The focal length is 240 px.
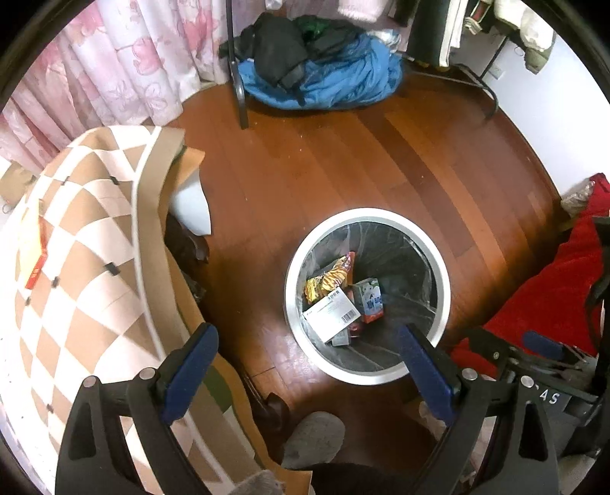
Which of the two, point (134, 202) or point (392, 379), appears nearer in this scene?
point (134, 202)

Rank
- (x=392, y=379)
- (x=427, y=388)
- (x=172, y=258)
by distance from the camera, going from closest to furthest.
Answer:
(x=427, y=388), (x=392, y=379), (x=172, y=258)

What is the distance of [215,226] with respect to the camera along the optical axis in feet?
1.96

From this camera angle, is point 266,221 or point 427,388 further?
point 266,221

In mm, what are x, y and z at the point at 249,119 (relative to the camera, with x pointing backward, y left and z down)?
(-699, 198, -487)

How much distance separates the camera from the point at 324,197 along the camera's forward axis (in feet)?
2.09

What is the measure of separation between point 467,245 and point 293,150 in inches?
25.37

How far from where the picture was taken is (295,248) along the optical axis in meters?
0.60

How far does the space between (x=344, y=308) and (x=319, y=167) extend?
444mm

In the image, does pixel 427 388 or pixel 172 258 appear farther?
pixel 172 258

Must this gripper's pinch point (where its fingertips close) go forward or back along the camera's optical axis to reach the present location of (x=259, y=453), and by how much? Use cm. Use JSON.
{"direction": "forward", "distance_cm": 6.4}

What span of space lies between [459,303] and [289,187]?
613 mm

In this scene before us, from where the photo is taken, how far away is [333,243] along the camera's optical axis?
371 mm

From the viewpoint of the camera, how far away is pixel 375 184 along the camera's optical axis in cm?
66.2

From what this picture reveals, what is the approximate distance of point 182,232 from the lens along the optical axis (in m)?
0.49

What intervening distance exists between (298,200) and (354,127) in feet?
1.21

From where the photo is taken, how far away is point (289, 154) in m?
0.67

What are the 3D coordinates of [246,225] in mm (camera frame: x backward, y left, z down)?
(-602, 160, -88)

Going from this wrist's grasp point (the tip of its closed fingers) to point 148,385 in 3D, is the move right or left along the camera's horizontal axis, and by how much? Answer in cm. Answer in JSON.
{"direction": "left", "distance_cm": 5.4}

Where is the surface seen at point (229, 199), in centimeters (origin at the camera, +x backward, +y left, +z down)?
(-61.7, 21.6, -16.5)

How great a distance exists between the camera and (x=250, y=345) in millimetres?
529

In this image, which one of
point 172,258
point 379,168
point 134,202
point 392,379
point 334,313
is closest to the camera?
point 134,202

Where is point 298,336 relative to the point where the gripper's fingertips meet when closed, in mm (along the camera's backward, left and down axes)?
(-145, 9, 61)

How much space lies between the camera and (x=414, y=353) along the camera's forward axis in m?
0.09

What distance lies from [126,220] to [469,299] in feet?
2.70

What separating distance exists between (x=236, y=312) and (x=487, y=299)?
0.78m

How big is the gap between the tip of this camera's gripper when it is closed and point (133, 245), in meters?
0.20
